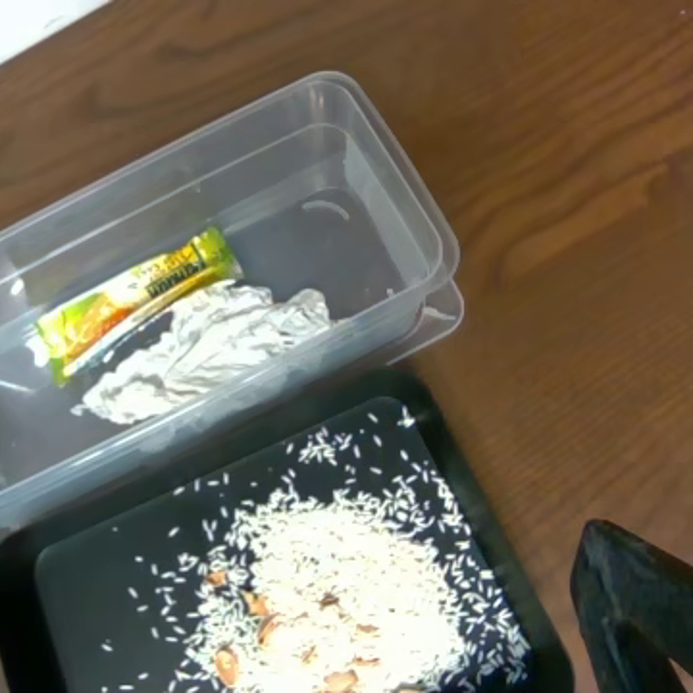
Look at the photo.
The lateral correction needed for the black tray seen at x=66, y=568 is to the left.
Measured from the camera, the black tray is 37.6 centimeters away.
